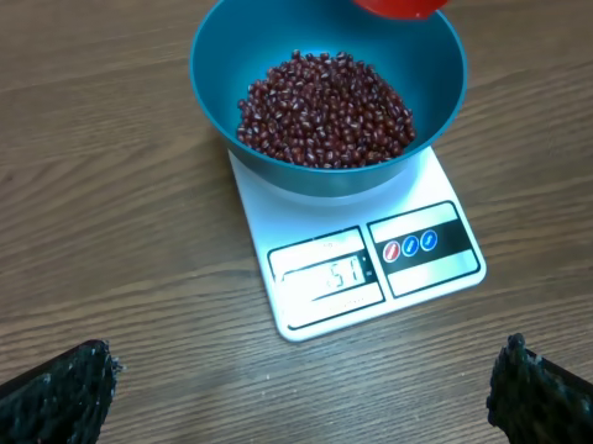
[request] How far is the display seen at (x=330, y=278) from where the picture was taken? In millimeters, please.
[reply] 271 mm
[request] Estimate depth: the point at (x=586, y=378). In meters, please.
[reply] 0.260 m
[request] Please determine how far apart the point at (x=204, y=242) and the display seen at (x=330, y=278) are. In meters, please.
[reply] 0.099 m
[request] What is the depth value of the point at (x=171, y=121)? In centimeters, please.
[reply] 35.0 cm
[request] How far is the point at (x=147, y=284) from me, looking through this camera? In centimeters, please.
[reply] 28.8 cm
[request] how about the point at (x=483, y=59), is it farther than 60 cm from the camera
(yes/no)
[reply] No
